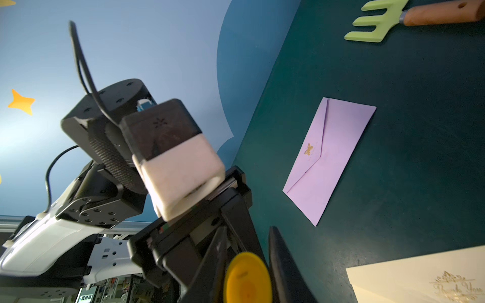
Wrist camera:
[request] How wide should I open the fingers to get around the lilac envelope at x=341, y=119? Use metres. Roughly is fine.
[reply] 0.10 metres
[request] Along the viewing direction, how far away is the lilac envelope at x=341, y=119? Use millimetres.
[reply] 324 millimetres
